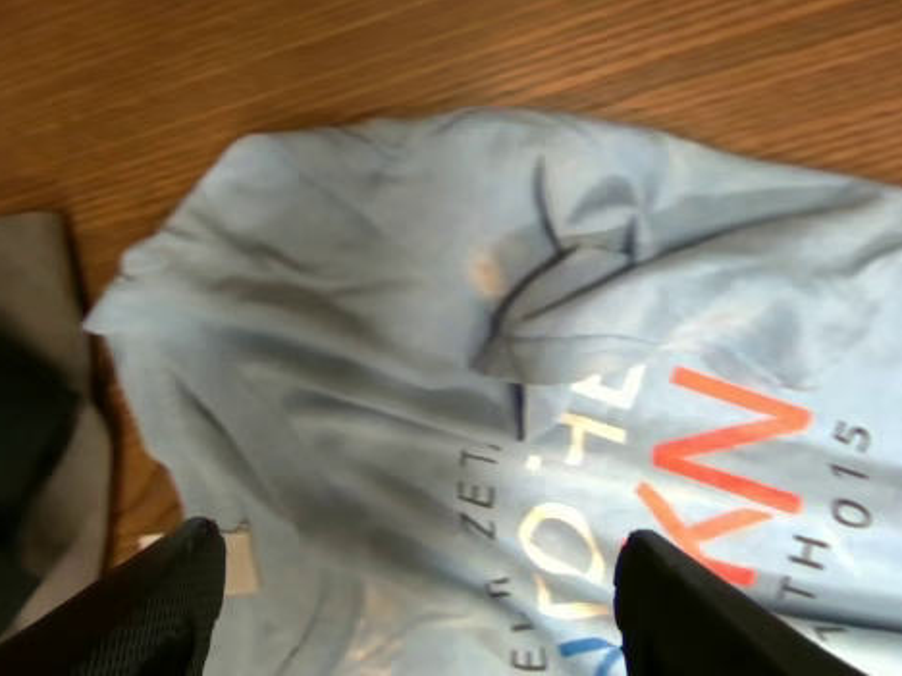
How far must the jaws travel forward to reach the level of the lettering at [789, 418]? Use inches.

5.3

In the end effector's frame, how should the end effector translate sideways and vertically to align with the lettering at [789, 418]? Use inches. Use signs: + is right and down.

(5.7, 2.6)

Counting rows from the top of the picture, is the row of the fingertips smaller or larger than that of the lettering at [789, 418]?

larger

